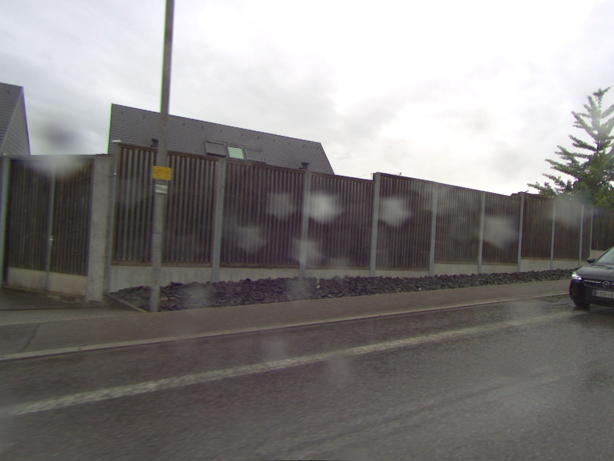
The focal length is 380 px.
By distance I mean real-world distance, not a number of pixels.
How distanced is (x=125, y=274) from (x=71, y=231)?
1564 millimetres

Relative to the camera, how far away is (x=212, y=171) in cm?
886

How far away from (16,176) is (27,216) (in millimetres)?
923

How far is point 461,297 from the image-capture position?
29.1ft

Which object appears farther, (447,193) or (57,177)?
(447,193)

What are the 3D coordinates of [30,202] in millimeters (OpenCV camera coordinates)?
(-6301, -609, 8618)

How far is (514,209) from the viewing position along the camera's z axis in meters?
14.5

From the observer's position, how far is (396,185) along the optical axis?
11.4 metres

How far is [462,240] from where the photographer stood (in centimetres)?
1296

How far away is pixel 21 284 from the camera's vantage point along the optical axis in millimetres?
8639

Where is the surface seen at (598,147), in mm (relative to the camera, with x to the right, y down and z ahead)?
(17919, -4909, 23213)

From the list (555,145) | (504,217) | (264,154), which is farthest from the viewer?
(264,154)

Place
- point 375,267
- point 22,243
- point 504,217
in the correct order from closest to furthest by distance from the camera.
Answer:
point 22,243
point 375,267
point 504,217

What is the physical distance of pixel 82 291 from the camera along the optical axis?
809cm

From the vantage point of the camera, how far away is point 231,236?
9.13m

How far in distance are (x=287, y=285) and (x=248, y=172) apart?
111 inches

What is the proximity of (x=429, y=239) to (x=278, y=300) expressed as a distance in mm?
6452

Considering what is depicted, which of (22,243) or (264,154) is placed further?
(264,154)

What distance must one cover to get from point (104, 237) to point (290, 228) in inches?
168

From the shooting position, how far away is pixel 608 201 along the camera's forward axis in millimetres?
21990

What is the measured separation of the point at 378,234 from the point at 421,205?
1.87 m

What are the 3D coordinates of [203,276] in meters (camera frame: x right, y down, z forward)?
(-2.42, 1.03, 8.84)

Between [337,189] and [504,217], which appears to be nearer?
[337,189]
